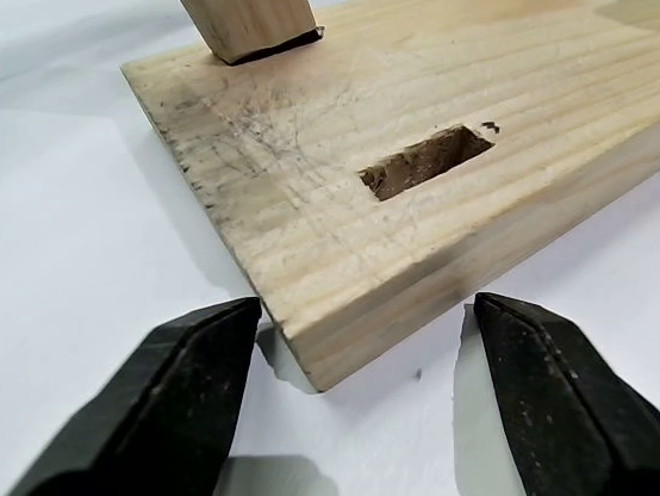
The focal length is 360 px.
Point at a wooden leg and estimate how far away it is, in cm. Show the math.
Location: (243, 18)
Endpoints: (194, 22), (315, 22)
Size in the image = 315 − 194 = 121 px
True size ≈ 4.6 cm
Depth = focal length × true size / size in the image = 360 × 4.6 / 121 = 13.7 cm
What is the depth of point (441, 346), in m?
0.10
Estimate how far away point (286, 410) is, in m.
0.10
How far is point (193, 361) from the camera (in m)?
0.07
